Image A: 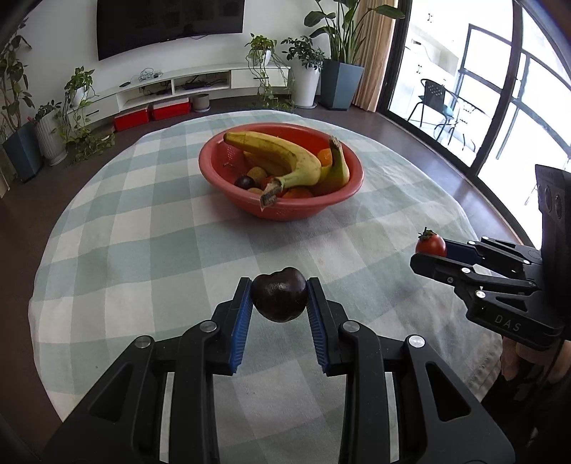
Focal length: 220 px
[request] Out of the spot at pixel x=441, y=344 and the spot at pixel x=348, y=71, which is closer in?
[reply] the spot at pixel x=441, y=344
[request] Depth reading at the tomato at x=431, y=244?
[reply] 14.6 cm
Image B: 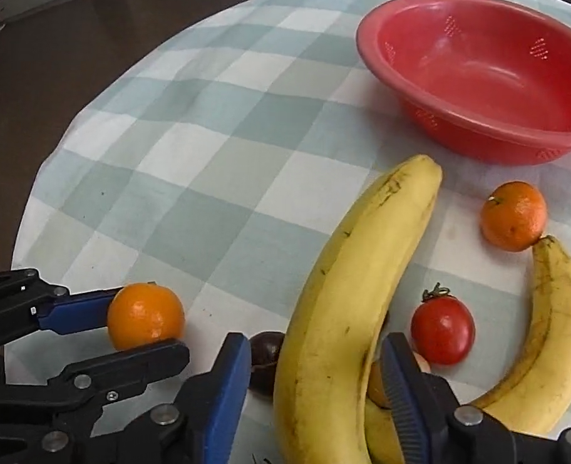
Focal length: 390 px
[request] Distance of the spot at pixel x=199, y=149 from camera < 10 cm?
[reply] no
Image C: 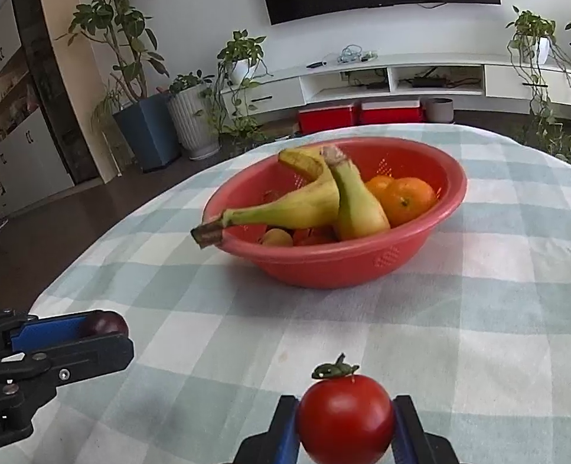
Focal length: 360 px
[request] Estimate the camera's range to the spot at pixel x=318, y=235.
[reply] 22.6 cm
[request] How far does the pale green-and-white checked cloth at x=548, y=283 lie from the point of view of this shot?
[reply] 19.6 cm
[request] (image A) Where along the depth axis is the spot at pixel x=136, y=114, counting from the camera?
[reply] 145.4 cm
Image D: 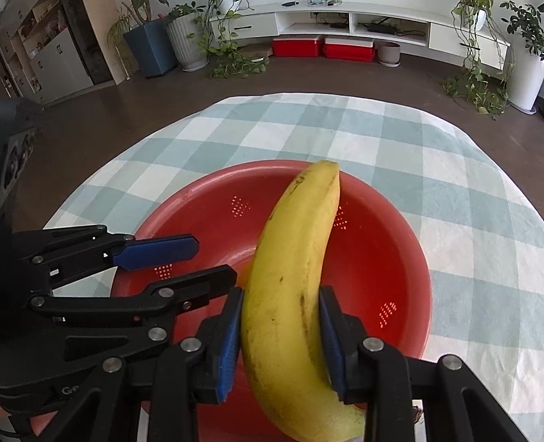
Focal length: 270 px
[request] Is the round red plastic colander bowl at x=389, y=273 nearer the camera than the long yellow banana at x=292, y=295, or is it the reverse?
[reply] the long yellow banana
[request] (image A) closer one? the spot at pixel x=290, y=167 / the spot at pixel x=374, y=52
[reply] the spot at pixel x=290, y=167
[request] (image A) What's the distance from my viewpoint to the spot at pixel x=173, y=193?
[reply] 27.0 cm
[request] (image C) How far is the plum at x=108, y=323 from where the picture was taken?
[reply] 15.6 cm
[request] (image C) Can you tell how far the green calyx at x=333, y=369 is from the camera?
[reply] 10.7 cm
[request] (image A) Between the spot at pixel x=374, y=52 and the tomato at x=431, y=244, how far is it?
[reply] 263.0 cm
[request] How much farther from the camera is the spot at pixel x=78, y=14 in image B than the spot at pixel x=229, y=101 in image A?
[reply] 37.3 cm
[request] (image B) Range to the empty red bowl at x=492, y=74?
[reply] 26.8 cm
